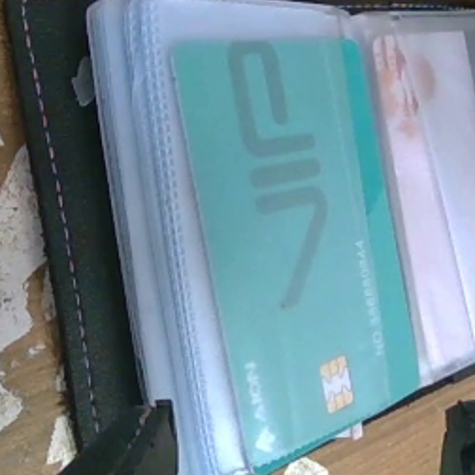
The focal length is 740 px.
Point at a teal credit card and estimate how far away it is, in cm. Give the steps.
Position in the image: (278, 112)
Edges: (264, 41), (335, 435)
Size in the image = sqrt((335 - 264)^2 + (435 - 41)^2) = 400 px
Actual size ≈ 8.5 cm
Depth = focal length * actual size / size in the image = 740 * 8.5 / 400 = 15.7 cm
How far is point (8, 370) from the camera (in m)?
0.13
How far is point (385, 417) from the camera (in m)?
0.18
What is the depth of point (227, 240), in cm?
14.5
